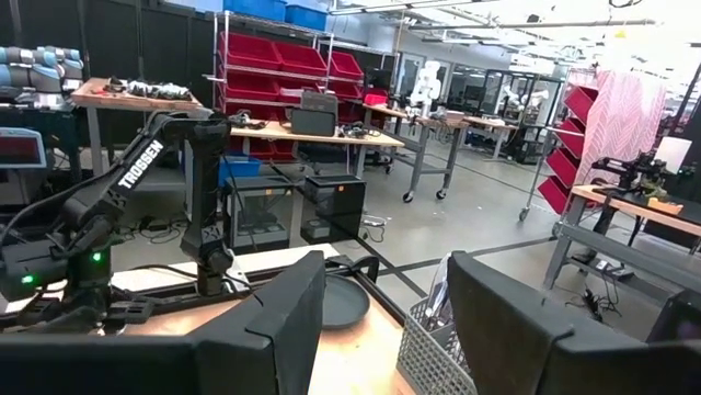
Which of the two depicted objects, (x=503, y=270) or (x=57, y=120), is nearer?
(x=57, y=120)

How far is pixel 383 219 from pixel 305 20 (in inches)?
88.13

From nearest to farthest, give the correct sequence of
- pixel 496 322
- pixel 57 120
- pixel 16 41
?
1. pixel 496 322
2. pixel 57 120
3. pixel 16 41

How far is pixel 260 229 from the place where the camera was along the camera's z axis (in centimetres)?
260.9

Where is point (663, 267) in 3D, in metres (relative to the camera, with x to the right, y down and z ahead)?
(1.871, 0.414, 2.096)

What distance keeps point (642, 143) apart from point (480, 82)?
2797 mm

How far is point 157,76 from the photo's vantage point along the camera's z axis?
4.079 m

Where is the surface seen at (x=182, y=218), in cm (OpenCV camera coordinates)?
(-141.2, 17.1, 291.2)

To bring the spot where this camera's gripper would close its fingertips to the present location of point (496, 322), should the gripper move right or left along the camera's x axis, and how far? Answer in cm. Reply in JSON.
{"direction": "right", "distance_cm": 2.0}

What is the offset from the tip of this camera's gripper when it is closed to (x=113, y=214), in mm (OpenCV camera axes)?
(-391, 7, 447)

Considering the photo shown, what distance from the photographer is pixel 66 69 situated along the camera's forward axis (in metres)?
2.724

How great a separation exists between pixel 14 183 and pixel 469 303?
2.986 metres

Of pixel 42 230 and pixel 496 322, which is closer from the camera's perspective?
pixel 496 322

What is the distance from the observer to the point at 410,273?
261.1cm

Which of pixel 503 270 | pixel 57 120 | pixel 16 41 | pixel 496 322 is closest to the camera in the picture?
pixel 496 322

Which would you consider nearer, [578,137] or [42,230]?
[42,230]

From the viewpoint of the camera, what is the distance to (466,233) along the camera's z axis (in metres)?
3.492

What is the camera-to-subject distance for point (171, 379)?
3.4cm

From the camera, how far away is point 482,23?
541.9 centimetres

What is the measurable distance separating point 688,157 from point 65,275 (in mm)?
3473

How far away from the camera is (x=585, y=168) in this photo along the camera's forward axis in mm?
3431

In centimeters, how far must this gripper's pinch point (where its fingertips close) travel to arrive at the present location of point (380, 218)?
337.8

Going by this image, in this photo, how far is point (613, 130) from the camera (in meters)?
3.417

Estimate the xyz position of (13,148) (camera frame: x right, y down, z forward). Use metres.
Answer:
(-1.938, -0.283, 1.993)

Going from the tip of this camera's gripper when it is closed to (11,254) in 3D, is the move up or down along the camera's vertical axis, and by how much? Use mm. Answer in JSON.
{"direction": "down", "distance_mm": 59}

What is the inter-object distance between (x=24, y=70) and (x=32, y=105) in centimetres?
21.9
